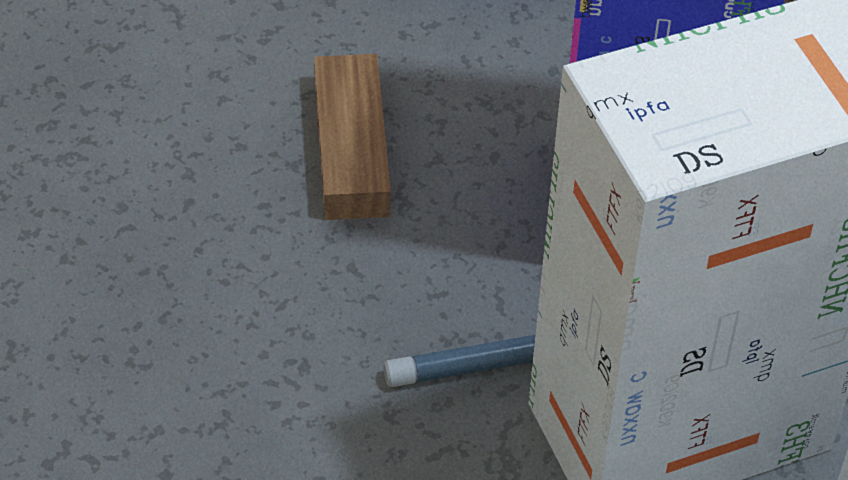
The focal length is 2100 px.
Prompt: The block seen at 352,137 is how far from the camera? Answer in a sentence.
Response: I'd say 0.844m.

Prompt: Let me know whether the point at 755,315 is farther from the camera than 1m. Reply YES or NO.
Response: NO

Prompt: What's the depth of the point at 688,227 in this frame? Answer in a sentence.
Response: The point at 688,227 sits about 0.626m away.

Prompt: How far back from the lens is the point at 778,135? Answer in a sentence.
Response: I'd say 0.624m.

Prompt: Please give distance of the point at 755,315 from the block seen at 352,137. Answer in a sentence.
Response: The distance is about 0.223m.

Prompt: How distant is the point at 809,443 from the point at 778,135? Answer in a sentence.
Response: That's roughly 0.176m.

